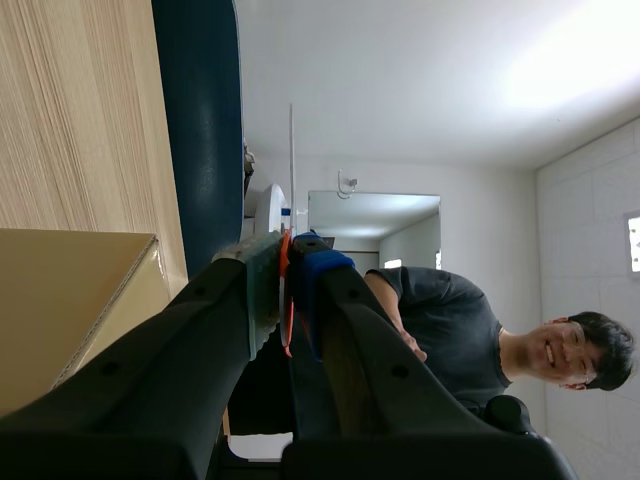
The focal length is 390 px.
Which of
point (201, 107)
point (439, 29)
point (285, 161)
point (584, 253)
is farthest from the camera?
point (285, 161)

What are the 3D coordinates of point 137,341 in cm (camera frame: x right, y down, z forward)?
(-3.4, 1.9, 6.9)

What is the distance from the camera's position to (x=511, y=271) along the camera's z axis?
8.495 feet

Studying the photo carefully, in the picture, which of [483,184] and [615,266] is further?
[483,184]

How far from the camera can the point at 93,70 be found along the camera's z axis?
0.308m

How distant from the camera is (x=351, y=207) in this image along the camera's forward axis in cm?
278.4

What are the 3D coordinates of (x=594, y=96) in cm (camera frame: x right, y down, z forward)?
(120.3, -63.1, 173.2)

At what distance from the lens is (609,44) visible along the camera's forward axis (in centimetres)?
139.4

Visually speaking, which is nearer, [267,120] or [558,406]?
[267,120]

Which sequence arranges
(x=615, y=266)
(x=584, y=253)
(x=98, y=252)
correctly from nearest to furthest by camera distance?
1. (x=98, y=252)
2. (x=615, y=266)
3. (x=584, y=253)

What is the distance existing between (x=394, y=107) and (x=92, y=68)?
1.770 metres

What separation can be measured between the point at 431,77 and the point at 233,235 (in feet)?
4.505

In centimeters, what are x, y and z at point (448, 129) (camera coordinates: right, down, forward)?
(66.6, -58.6, 212.4)

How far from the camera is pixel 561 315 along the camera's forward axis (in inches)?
93.15

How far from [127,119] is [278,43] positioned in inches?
49.68

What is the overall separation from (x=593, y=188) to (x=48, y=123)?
2.529 metres

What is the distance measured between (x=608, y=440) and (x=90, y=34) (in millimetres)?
2658

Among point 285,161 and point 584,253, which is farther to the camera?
point 285,161

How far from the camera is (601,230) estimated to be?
2.083 meters

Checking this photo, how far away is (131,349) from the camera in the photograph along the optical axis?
0.067 m

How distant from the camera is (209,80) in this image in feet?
1.688

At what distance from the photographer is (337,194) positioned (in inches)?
103.38

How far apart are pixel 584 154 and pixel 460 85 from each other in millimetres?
1051
